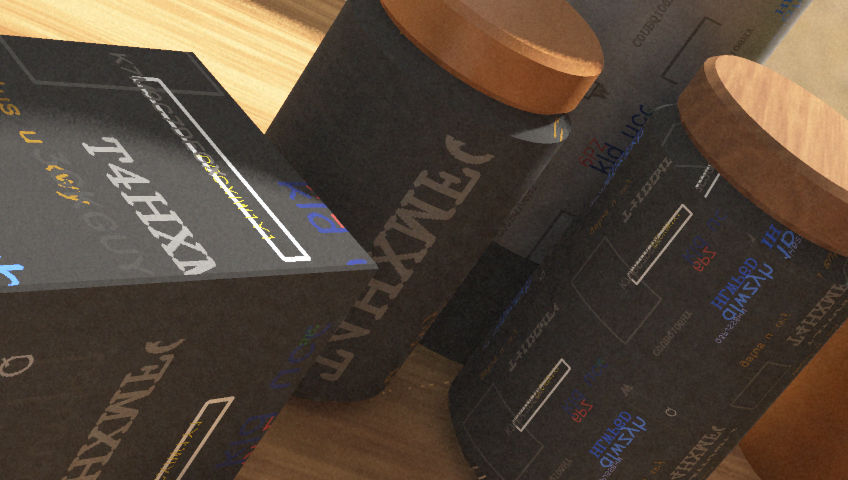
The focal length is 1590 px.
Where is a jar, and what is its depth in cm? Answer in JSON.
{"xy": [426, 152], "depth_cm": 36.1}
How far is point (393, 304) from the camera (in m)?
0.384
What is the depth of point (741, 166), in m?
0.367
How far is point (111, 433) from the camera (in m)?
0.308
